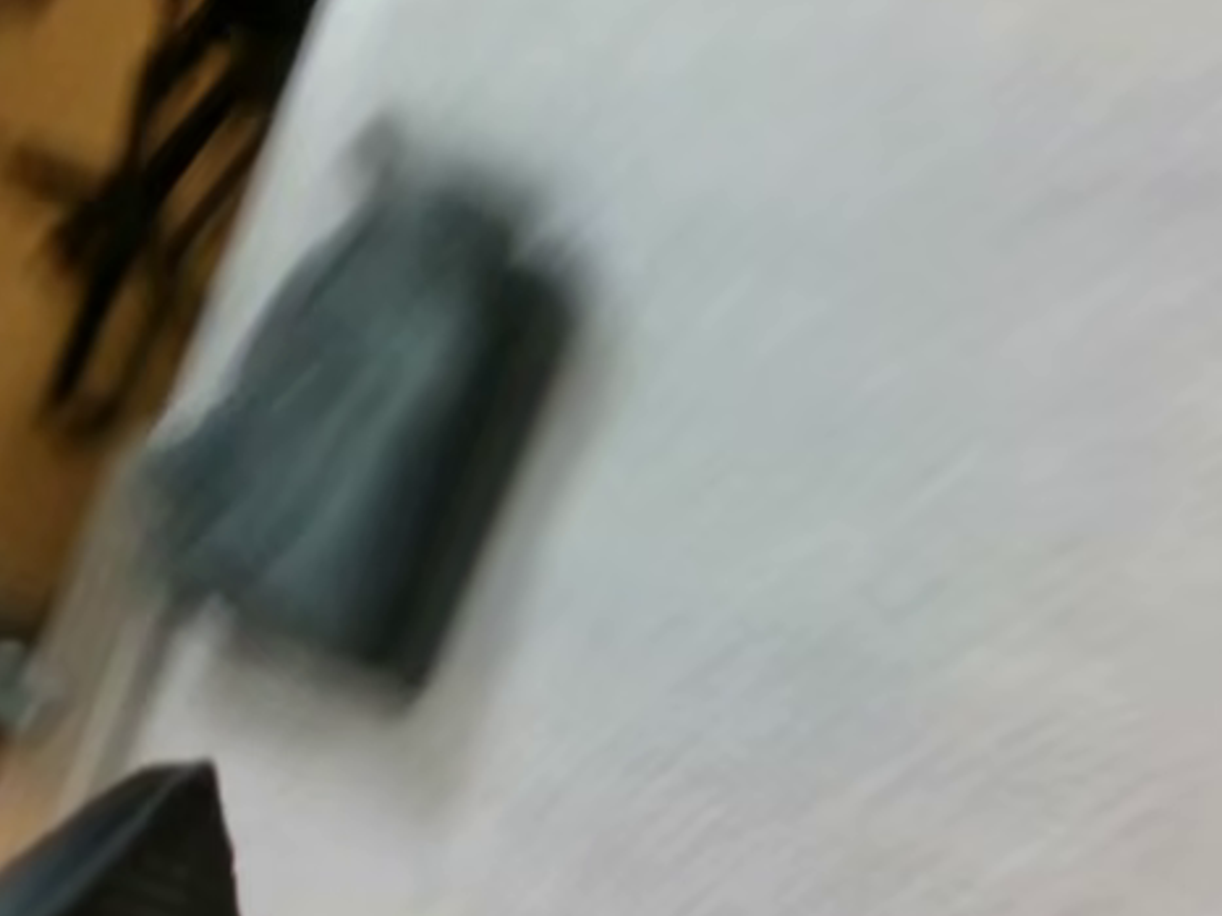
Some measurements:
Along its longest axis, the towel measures 189 millimetres.
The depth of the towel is 543 millimetres.
